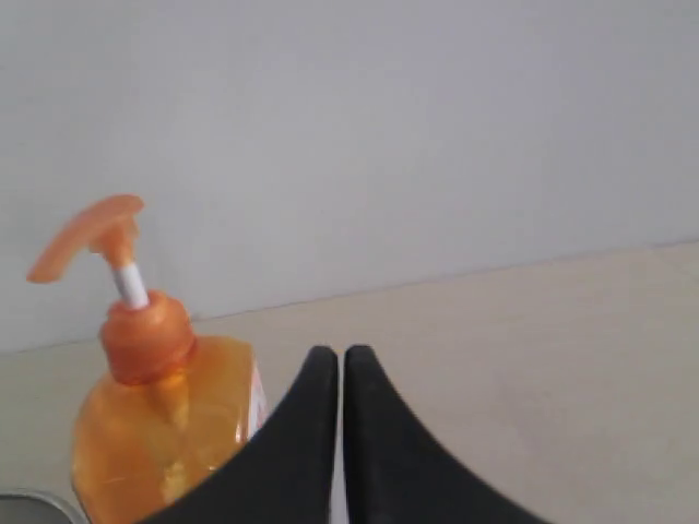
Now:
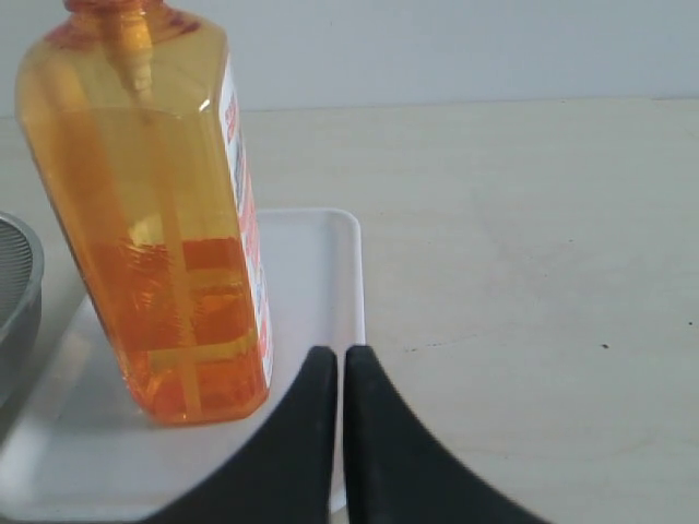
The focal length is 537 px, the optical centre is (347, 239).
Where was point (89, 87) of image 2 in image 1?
[135, 436]
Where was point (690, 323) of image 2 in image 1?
out of view
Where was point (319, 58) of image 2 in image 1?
[330, 247]
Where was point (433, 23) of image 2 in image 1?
[430, 205]
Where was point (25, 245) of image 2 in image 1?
[74, 519]
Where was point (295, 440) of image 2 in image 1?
on the gripper
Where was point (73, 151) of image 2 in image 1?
[123, 492]
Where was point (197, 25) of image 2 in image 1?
[225, 348]
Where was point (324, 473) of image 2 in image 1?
on the gripper
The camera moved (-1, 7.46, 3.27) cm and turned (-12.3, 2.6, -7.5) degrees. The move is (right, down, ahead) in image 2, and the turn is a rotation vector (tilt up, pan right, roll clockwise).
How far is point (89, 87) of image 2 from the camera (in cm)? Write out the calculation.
In image 1: (135, 436)
Lens distortion: small
Corrected for the turn = (135, 436) rotated by (12.3, -2.6, 7.5) degrees = (101, 286)
Disparity in y = 286 − 87 = 199 px
Pixels from centre = 286 − 239 = 47 px
Depth = (focal length × move down − pixels from centre × move ahead) ÷ disparity = (537 × 7.46 − 47 × 3.27) ÷ 199 = (4006.02 − 153.69) ÷ 199 = 3852.33 ÷ 199 = 19.4 cm
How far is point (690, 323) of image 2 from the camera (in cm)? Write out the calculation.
In image 1: out of view, so can't triangulate
Depth by eye ≈ 36.3 cm
